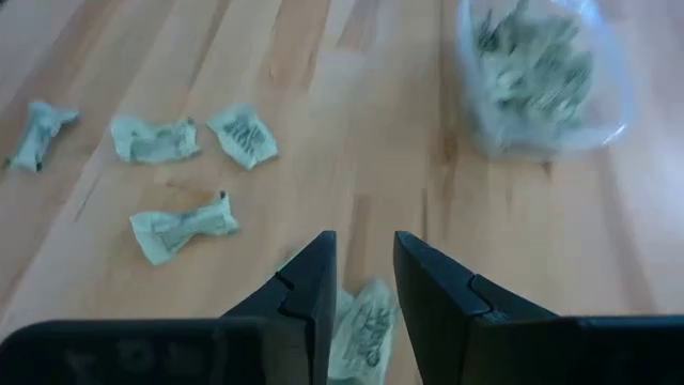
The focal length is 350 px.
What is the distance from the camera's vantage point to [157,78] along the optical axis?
26.0 centimetres

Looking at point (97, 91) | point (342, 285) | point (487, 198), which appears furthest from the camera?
point (97, 91)

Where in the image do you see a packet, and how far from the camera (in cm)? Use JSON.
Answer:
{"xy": [363, 320], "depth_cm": 17.7}

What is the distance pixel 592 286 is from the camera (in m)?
0.199

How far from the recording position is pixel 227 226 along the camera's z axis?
0.203m

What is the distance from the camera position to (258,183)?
0.222 metres

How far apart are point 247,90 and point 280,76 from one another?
1.09 inches

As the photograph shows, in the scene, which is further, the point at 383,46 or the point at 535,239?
the point at 383,46

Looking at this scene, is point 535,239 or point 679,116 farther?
point 679,116

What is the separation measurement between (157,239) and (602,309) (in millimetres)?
254

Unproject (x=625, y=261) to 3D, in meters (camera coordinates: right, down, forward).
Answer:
(0.172, 0.042, 0.206)

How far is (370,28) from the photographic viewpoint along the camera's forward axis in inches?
11.49

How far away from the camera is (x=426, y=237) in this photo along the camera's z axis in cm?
21.0

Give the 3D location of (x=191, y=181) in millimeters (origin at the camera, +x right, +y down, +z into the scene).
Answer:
(-94, -7, 222)

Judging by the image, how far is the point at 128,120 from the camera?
0.749 ft

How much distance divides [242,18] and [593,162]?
0.293 meters

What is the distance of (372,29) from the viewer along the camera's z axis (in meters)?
0.291

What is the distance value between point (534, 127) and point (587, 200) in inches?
2.71
